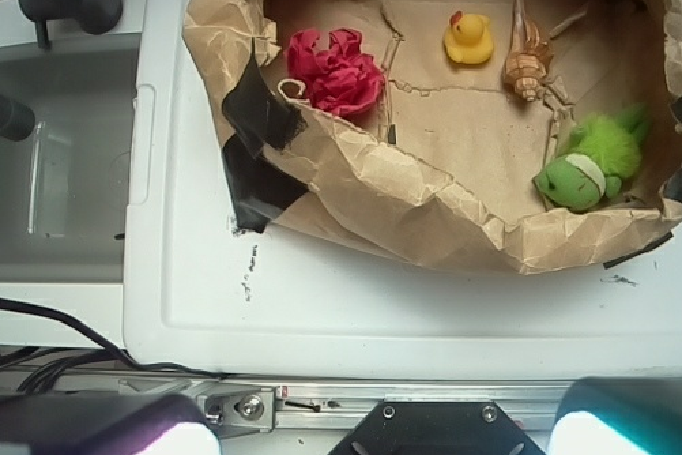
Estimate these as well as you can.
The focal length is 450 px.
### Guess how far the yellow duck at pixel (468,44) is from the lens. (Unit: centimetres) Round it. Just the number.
29

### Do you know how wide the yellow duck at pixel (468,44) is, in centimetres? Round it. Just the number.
3

